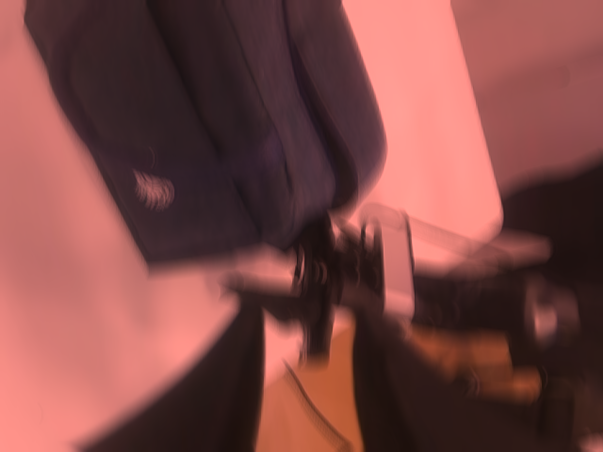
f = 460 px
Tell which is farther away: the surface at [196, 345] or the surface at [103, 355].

The surface at [196, 345] is more distant.

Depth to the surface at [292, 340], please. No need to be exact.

Roughly 52 cm from the viewpoint.

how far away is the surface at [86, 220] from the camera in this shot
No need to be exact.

The depth is 39 cm.

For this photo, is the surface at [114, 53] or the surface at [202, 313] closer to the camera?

The surface at [114, 53] is in front.

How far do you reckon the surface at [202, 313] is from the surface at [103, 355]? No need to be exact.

My estimate is 10 cm.

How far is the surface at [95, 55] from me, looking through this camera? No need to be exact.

31 cm.

